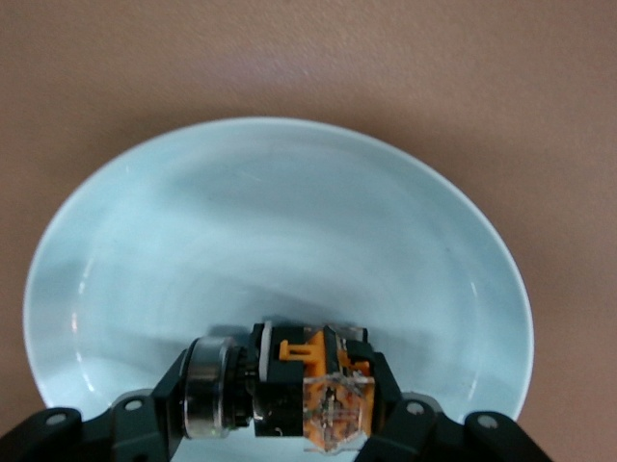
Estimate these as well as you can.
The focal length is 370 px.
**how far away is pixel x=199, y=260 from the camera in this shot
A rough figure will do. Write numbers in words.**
fourteen centimetres

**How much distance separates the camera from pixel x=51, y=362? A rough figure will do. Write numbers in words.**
fourteen centimetres

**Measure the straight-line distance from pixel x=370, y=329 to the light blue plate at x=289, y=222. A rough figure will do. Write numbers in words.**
five centimetres

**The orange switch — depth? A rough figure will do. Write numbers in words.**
twelve centimetres

